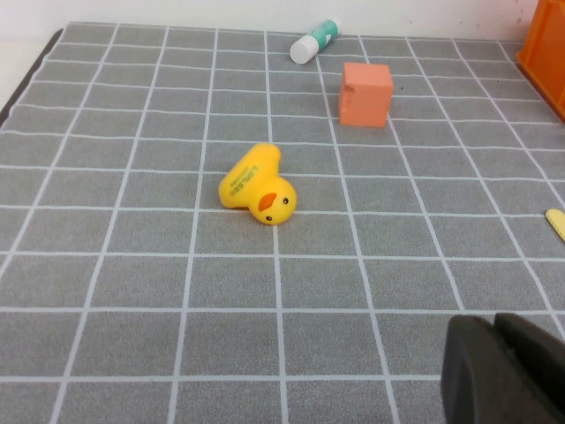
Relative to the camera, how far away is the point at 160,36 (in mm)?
535

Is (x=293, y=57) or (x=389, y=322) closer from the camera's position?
(x=389, y=322)

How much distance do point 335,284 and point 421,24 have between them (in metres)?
0.38

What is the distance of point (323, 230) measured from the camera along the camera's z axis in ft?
1.09

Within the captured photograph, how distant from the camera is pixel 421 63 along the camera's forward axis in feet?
1.72

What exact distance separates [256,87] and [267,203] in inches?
7.40

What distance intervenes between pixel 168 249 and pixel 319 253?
0.09 meters

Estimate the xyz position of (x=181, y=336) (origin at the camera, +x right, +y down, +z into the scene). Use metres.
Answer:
(-0.049, 0.058, 0.265)

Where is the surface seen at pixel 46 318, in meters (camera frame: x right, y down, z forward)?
(-0.116, 0.049, 0.269)

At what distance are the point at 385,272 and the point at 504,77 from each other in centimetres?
30.5

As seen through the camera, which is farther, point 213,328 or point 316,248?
point 316,248

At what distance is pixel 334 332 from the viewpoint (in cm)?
27.2

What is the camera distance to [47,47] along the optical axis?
502 millimetres

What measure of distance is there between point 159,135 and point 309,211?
136mm

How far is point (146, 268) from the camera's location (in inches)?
11.72

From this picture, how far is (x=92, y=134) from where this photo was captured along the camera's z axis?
0.40 metres

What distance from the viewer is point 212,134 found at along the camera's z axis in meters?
0.41

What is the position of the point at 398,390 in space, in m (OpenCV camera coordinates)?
(0.055, 0.079, 0.250)

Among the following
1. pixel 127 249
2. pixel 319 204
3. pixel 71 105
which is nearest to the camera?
pixel 127 249

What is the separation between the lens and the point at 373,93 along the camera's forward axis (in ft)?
1.34

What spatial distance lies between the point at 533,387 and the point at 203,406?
181 mm

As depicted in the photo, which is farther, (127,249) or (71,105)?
(71,105)

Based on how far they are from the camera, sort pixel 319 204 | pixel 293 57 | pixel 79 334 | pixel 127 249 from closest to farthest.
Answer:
pixel 79 334 → pixel 127 249 → pixel 319 204 → pixel 293 57
